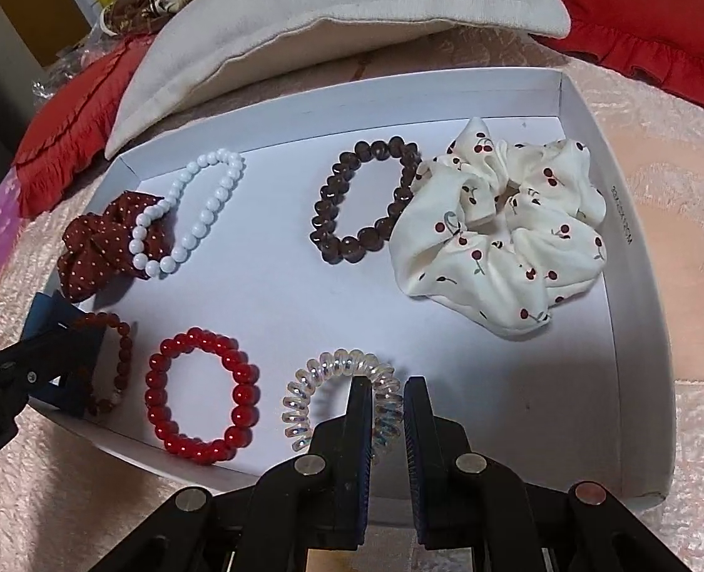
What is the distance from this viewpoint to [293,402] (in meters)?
0.140

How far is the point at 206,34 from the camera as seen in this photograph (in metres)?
0.252

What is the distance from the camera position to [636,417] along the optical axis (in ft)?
0.314

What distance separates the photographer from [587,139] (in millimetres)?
147

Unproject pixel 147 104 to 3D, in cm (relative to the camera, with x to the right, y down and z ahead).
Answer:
(-19.5, -17.0, 29.7)

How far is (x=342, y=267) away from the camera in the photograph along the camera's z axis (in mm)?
176

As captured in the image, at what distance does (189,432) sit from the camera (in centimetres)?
15.5

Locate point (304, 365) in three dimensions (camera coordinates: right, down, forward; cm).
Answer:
(-2.0, 3.3, 15.6)

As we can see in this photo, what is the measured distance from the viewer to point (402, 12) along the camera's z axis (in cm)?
19.4

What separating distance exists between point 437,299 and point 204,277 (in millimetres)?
128

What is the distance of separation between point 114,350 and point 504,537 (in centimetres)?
22.2

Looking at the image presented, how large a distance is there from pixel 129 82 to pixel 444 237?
14.74 inches

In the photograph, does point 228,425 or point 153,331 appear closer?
point 228,425

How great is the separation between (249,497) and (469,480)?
0.046 metres

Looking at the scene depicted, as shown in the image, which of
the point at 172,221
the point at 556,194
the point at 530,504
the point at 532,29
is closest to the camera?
the point at 530,504

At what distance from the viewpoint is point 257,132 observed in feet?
0.794

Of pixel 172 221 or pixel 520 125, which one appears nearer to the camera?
pixel 520 125
